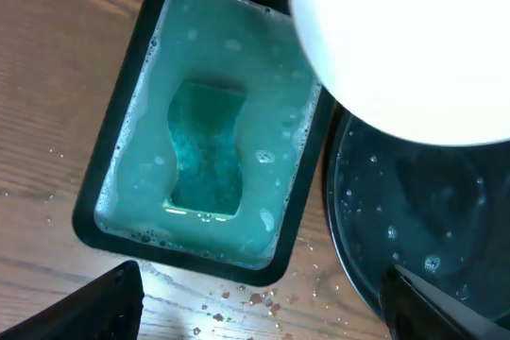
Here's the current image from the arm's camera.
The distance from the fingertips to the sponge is 21.5 centimetres.
